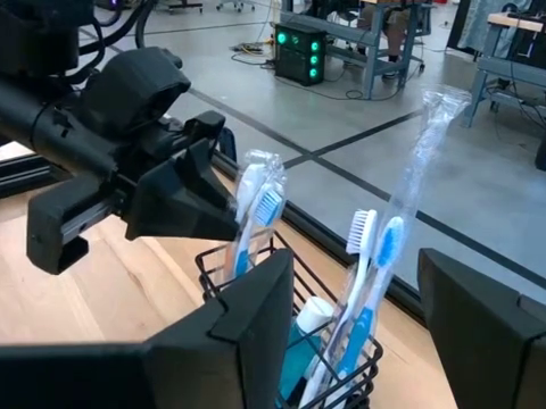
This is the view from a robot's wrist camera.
**Question:** Is the toothbrush located at (362, 233) on the gripper's line, within 2.9 centimetres?
**Answer:** Nope

**Question:** How much reach is still needed along the approach axis to get level with the toothbrush located at (362, 233)?
**Answer:** 12.6 centimetres

